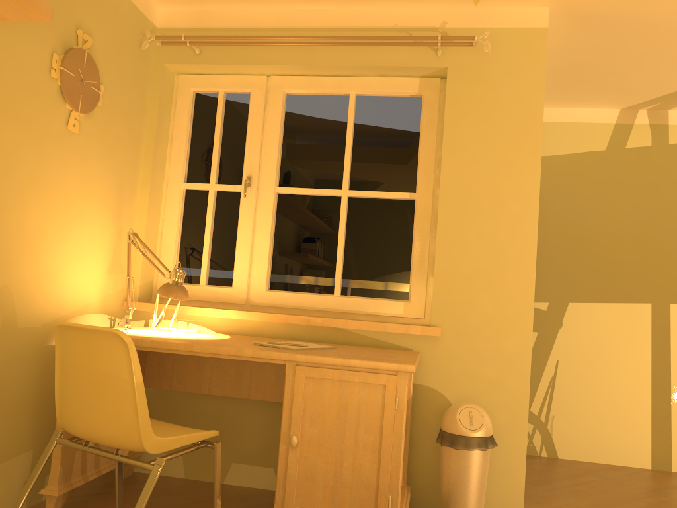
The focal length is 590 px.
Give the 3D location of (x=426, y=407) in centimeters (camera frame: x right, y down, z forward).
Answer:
(41, 71, 272)

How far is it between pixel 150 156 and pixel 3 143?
101 cm

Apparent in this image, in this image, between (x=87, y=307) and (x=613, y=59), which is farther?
(x=613, y=59)

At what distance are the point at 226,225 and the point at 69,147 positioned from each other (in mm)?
903

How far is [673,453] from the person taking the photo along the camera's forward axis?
380cm

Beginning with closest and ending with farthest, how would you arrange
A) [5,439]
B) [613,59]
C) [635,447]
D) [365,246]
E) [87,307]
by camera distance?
[5,439], [87,307], [365,246], [613,59], [635,447]

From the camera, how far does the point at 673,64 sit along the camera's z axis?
3.31m

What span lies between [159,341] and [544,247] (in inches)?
111

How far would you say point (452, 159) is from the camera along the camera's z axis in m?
2.81

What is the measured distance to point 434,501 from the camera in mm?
2677

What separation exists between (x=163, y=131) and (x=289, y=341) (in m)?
1.40

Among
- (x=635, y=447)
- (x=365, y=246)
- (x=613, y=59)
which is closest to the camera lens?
(x=365, y=246)

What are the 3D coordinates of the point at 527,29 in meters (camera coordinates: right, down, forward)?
(0.91, -1.08, 2.81)

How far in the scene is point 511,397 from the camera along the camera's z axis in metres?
2.67

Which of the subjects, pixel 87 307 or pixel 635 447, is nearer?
pixel 87 307

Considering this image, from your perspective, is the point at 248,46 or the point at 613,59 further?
the point at 613,59

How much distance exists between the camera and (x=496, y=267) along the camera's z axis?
2.73 metres

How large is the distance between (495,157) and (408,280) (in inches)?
28.5

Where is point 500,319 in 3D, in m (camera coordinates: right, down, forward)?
(0.75, 0.30, 2.71)

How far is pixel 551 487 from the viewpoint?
321 cm

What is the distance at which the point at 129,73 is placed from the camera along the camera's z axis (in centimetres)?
289

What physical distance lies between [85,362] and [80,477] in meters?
0.83

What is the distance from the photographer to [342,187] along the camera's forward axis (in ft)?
9.94
